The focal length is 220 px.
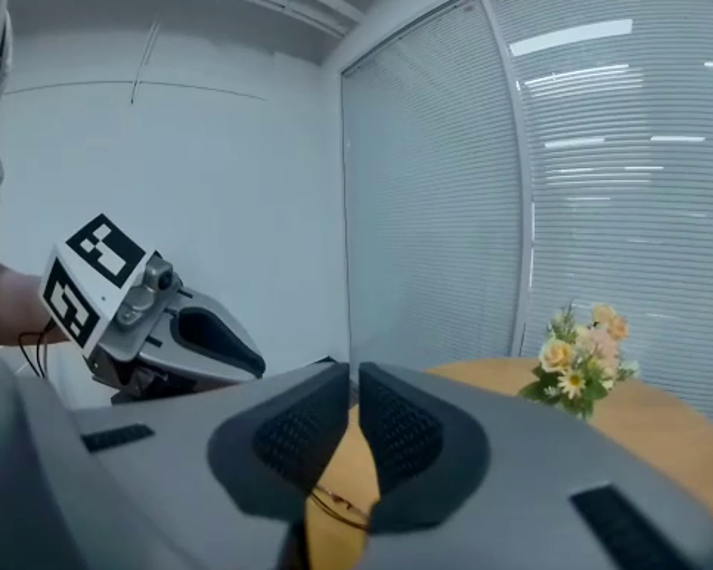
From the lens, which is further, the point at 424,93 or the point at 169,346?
the point at 424,93

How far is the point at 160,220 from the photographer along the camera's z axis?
969 mm

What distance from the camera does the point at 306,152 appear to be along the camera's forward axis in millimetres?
1435

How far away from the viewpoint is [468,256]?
0.905 meters

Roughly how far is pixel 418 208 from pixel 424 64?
2.556ft

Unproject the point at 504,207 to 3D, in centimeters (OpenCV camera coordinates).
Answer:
(58.0, -28.7, 74.4)

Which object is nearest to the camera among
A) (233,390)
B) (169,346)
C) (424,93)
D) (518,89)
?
(233,390)

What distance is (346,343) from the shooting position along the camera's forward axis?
171.6 centimetres

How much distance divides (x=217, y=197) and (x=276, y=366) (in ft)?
4.125

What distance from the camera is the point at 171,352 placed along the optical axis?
144mm

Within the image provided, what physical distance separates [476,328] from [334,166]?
1.337 m

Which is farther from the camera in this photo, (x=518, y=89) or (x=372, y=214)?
(x=372, y=214)

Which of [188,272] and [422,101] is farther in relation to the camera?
[188,272]

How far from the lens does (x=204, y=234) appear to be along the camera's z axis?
114.4 cm

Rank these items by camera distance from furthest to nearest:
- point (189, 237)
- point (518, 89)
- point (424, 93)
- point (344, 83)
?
point (344, 83)
point (189, 237)
point (424, 93)
point (518, 89)

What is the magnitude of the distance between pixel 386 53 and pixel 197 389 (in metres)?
1.673

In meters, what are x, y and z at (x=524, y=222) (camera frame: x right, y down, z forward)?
(0.627, -0.214, 0.692)

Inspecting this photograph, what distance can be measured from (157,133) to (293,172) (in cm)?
91.4

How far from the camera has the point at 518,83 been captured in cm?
53.1

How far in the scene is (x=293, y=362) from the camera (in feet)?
5.524

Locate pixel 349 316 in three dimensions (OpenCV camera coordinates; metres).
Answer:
(-0.054, 0.236, 1.651)

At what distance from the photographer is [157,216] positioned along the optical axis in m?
0.954

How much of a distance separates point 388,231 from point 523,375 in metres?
0.921
